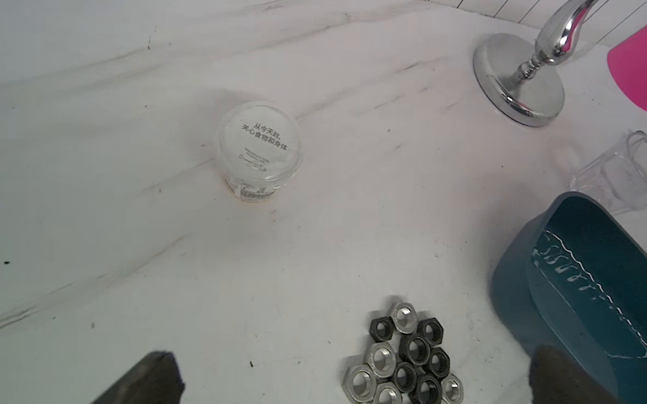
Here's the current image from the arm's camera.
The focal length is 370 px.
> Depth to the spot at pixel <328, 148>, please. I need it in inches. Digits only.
14.9
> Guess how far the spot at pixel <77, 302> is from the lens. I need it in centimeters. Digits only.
27.2
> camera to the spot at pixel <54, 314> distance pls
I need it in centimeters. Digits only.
26.6
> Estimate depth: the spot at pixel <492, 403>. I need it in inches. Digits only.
13.5
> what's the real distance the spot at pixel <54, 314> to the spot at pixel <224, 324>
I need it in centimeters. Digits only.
10.9
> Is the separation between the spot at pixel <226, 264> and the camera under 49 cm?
Yes.
